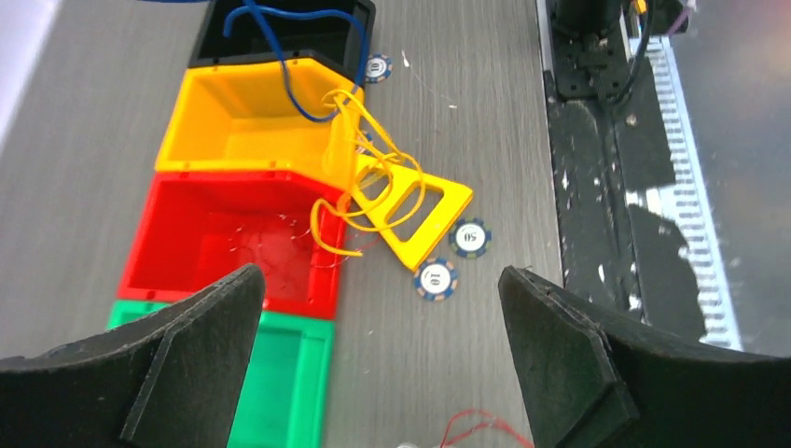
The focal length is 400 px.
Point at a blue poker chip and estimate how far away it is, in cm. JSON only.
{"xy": [435, 274], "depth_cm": 37.7}
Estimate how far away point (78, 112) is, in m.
0.539
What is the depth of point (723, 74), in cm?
39.5
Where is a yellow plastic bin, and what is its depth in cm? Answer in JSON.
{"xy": [240, 130], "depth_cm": 47.5}
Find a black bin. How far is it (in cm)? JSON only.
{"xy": [322, 39], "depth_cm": 50.2}
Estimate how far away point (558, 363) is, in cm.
10.0
